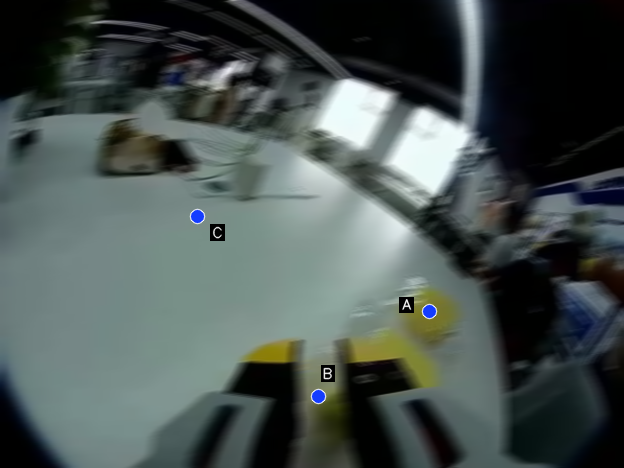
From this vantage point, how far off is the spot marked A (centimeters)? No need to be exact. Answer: 24 cm
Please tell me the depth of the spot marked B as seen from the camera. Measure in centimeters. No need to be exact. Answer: 13 cm
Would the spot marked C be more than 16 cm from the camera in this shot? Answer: yes
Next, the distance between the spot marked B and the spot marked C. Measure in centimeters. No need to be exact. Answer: 24 cm
